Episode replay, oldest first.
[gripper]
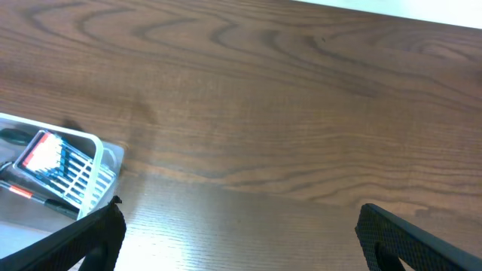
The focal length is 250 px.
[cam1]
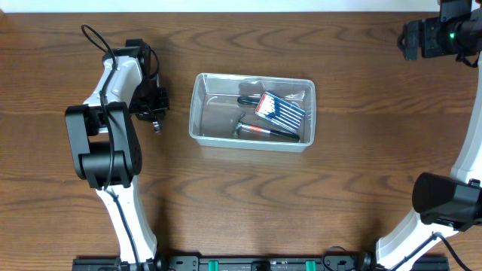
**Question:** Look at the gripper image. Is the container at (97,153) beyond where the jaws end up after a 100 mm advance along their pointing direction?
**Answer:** Yes

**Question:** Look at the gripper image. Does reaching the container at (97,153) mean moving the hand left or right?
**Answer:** left

